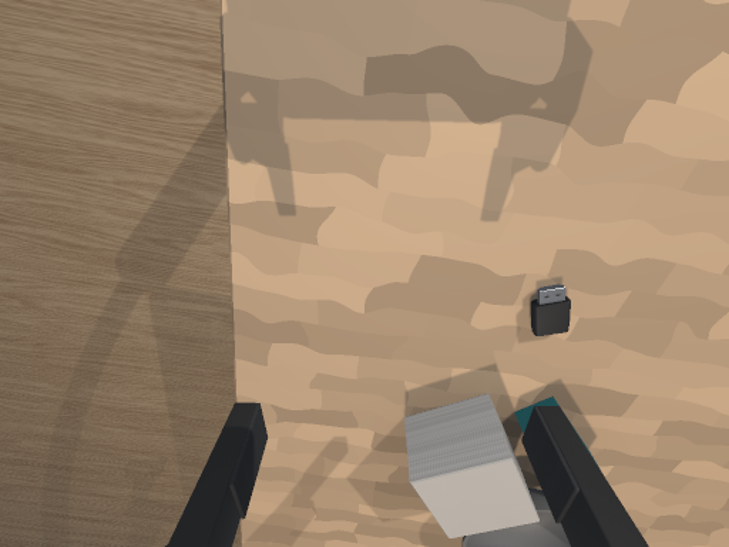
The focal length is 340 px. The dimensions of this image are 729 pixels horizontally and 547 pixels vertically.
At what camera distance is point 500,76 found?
14.6 cm

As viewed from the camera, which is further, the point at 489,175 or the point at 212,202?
the point at 212,202

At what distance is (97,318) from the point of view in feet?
3.953

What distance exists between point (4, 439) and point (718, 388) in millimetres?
2428

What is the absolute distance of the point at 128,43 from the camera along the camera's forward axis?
0.808 m

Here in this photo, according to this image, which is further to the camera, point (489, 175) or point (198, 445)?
point (198, 445)

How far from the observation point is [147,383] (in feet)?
4.434

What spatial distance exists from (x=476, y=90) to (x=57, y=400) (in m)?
1.953

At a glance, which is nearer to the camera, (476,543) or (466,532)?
(466,532)

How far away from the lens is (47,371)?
1.340 metres

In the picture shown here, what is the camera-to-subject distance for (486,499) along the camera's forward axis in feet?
0.694

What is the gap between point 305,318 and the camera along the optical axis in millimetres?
211

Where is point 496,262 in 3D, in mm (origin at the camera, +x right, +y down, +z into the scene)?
(74, -6, 188)

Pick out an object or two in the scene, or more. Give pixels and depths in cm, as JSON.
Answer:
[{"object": "plug", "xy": [550, 311], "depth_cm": 19.2}, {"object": "box", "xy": [467, 469], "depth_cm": 19.9}]

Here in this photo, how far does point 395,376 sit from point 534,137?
16.5 centimetres

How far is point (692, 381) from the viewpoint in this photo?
0.731 ft

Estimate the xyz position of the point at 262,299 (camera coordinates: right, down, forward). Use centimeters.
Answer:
(-6.2, 1.6, 20.6)

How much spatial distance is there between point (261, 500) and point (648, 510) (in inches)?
13.54
